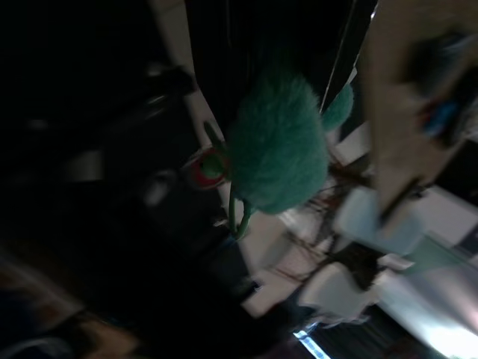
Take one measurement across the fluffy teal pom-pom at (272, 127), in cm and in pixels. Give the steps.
Real span: about 3.3 cm
Edges: (263, 73), (286, 209)
Span in the image = sqrt((286 - 263)^2 + (209 - 73)^2) = 138 px
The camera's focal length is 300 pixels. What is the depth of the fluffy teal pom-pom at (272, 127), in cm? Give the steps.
Depth = focal length * real span / span in the image = 300 * 3.3 / 138 = 7.2 cm
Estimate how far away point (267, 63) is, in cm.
6.8
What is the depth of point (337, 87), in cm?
6.8
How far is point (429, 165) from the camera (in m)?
0.882
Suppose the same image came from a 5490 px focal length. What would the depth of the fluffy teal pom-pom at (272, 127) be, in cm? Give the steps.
Depth = focal length * real span / span in the image = 5490 * 3.3 / 138 = 131.3 cm
